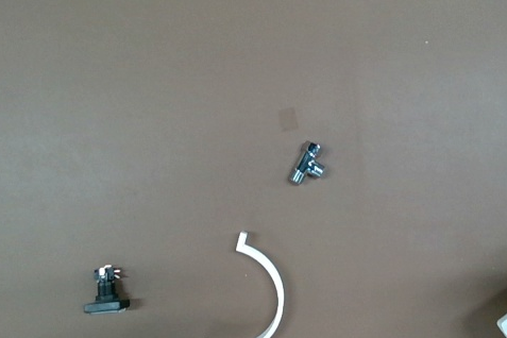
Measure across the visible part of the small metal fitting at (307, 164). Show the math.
Actual size ≈ 3.6 cm
Opposite edges: (299, 160), (323, 171)
Size in the image = √((323 − 299)² + (171 − 160)²) = 26 px
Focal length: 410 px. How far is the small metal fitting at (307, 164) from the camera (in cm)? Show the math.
Distance = focal length × actual size ÷ size in the image = 410 × 3.6 ÷ 26 = 56.8 cm
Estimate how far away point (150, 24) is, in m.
0.55
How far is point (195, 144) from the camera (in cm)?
56.4
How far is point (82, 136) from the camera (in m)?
0.56
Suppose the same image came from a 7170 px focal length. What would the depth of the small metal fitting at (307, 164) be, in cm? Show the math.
Distance = focal length × actual size ÷ size in the image = 7170 × 3.6 ÷ 26 = 992.8 cm
